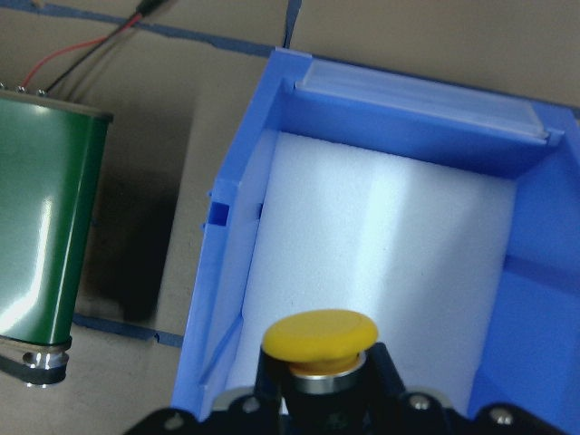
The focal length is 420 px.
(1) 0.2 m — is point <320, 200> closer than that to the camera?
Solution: Nope
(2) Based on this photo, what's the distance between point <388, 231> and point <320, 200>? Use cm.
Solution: Around 5.4 cm
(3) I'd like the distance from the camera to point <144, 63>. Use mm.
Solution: Around 330 mm
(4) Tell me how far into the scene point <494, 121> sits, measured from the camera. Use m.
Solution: Around 0.256 m
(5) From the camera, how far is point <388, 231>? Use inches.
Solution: Around 11.9 in
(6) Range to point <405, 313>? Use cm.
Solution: Around 30.4 cm
